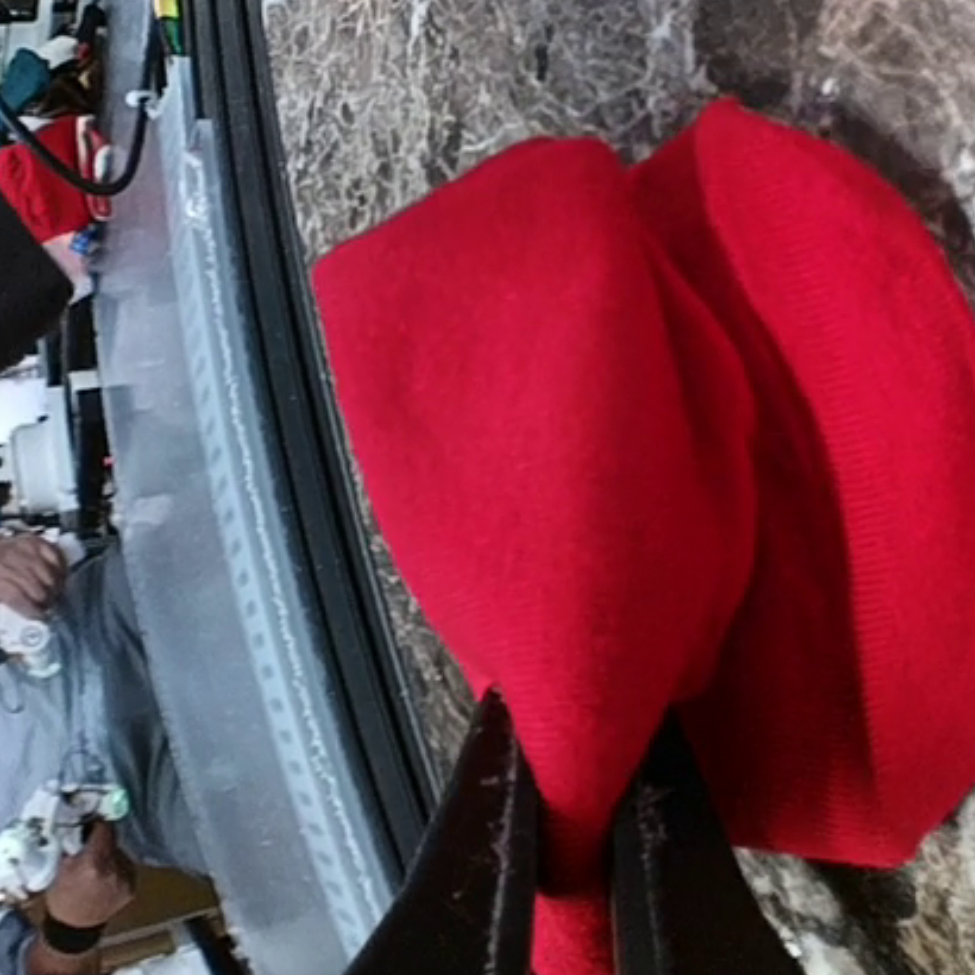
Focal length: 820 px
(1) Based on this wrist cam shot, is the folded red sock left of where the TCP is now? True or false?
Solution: false
